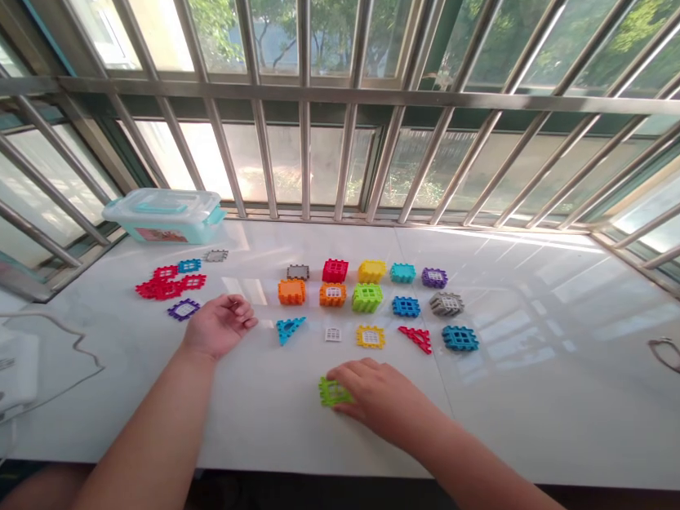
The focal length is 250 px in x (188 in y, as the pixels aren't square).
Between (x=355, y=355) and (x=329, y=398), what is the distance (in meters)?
0.093

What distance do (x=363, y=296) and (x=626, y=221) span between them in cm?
94.3

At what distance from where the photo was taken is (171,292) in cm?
53.0

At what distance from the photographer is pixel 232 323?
0.459m

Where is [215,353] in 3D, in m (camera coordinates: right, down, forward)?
(-0.208, 0.216, 0.417)

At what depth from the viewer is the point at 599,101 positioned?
1.654 feet

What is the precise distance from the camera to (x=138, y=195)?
0.642 metres

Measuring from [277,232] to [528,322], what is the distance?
1.158 metres

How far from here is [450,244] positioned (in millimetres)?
924

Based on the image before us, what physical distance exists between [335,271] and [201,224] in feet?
1.238

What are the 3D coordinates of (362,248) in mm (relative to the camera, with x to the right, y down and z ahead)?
(73, -31, 865)

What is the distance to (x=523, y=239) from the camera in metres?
0.904

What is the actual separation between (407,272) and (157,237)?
64.4cm

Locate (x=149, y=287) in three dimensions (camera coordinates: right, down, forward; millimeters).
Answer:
(-419, 95, 533)

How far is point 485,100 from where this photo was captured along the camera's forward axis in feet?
1.633

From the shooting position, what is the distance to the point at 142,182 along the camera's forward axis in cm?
71.0

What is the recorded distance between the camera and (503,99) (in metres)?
0.494

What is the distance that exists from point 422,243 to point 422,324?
1.478 ft
